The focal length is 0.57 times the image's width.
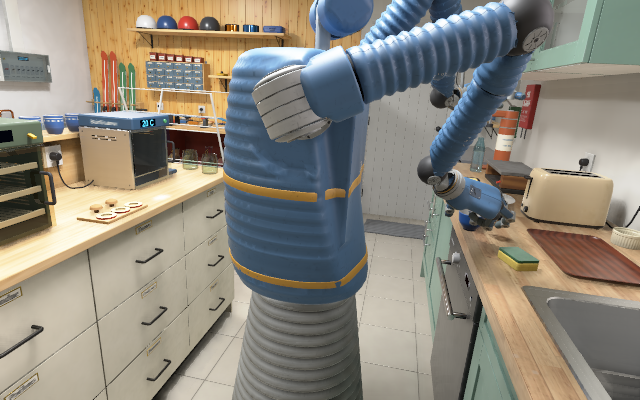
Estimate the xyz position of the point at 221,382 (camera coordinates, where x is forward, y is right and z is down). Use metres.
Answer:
(1.760, -0.466, 0.863)

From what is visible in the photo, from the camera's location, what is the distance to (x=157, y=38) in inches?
166.03

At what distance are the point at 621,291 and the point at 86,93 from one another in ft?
17.289

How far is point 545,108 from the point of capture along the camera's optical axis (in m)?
2.301

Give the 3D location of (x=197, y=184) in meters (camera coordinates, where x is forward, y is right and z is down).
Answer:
(1.714, -0.564, -0.071)

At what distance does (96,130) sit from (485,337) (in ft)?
5.206

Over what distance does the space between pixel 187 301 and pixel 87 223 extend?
0.671 metres

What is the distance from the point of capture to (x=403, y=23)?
1.055 m

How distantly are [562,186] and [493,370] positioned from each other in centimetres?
80.1

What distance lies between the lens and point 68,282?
3.445 feet

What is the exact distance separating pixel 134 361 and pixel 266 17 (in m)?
3.565

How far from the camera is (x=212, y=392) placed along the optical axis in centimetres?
170.0

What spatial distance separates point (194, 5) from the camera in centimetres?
403.0

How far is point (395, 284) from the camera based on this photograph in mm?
2753

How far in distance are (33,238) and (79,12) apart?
14.381 ft

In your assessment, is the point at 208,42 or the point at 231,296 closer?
the point at 231,296

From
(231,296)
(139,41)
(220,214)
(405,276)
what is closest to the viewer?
(220,214)

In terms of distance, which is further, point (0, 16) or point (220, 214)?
point (0, 16)

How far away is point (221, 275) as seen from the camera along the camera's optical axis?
6.715ft

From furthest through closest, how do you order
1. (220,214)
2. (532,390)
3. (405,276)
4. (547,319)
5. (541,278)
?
1. (405,276)
2. (220,214)
3. (541,278)
4. (547,319)
5. (532,390)

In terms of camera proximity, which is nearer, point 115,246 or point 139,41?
point 115,246

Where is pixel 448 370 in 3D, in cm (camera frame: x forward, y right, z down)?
(136.4, 47.1, 62.5)

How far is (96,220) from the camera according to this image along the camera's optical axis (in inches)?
47.01
